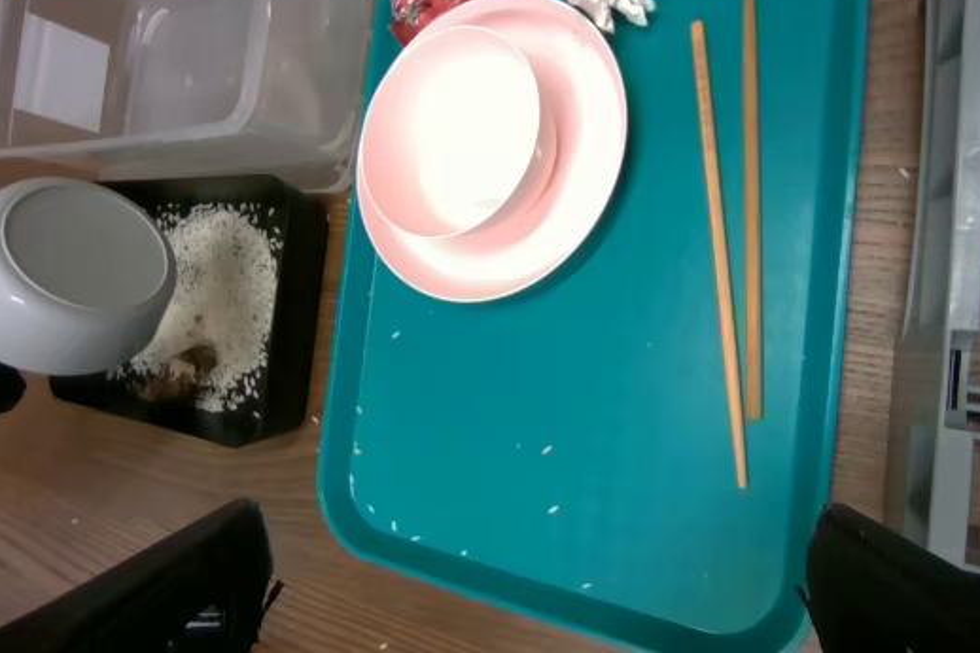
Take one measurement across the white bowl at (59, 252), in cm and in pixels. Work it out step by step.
Actual size ~ 10.8 cm
Edges: (21, 182), (100, 369)
Size in pixels = sqrt((100 - 21)**2 + (369 - 182)**2) = 203 px
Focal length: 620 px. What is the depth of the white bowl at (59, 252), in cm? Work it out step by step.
Depth = focal length * actual size / size in pixels = 620 * 10.8 / 203 = 33.0 cm
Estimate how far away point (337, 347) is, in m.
0.41
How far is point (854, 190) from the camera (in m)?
0.28
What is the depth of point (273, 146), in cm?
38.8
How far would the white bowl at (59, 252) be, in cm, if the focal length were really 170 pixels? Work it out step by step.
Depth = focal length * actual size / size in pixels = 170 * 10.8 / 203 = 9.0 cm
